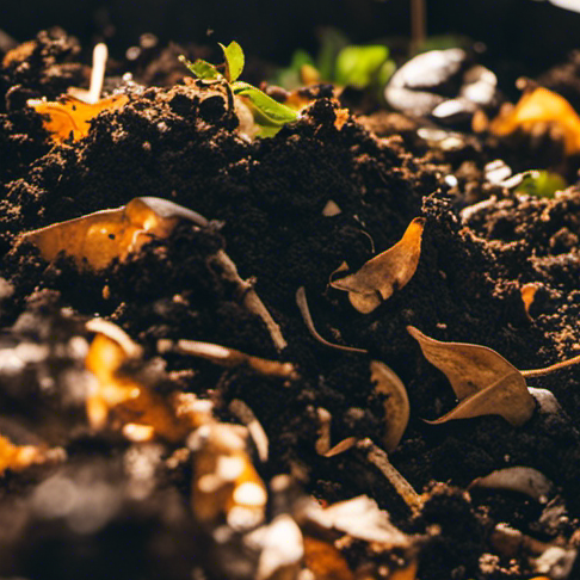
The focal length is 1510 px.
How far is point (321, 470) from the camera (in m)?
0.465
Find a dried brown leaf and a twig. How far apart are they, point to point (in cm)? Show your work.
Dried brown leaf: pixel (110, 230), depth ≈ 48.9 cm
Twig: pixel (227, 357), depth ≈ 46.2 cm
Difference in the image plane ≈ 5.9 cm
Depth difference = 48.9 - 46.2 = 2.7 cm
Distance = sqrt(difference in the image plane^2 + depth difference^2) = sqrt(5.9^2 + 2.7^2) = 6.5 cm
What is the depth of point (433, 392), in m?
0.500
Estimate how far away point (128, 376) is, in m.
0.431
